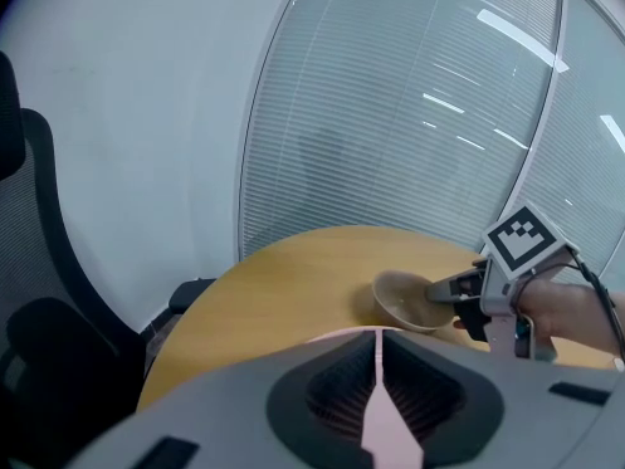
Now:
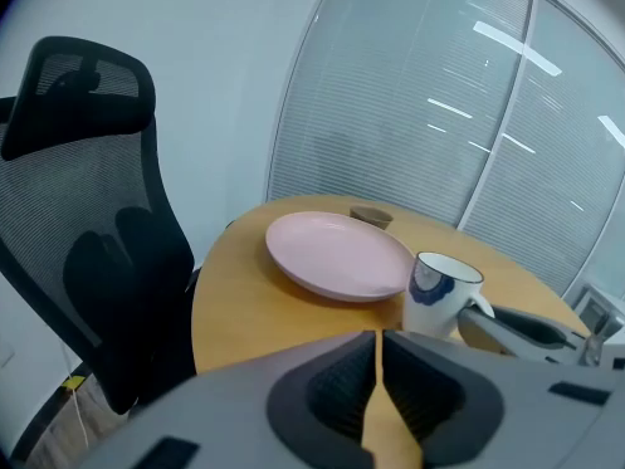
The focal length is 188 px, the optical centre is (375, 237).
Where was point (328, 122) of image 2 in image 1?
[317, 117]
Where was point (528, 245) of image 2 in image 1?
hidden
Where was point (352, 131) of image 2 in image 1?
[350, 129]
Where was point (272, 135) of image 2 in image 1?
[240, 136]
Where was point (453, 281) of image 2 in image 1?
moved
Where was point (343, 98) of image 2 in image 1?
[338, 84]
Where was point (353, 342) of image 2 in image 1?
on the gripper
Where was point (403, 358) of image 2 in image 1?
on the gripper
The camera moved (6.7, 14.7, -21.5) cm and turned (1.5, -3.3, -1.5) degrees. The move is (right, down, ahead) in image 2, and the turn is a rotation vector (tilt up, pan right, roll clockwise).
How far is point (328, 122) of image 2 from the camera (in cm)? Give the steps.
In image 1: (317, 117)
Lens distortion: too large to triangulate
Depth by eye ≈ 81.2 cm
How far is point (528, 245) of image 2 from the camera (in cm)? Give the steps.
In image 1: hidden, so can't triangulate
Depth by eye ≈ 94.1 cm
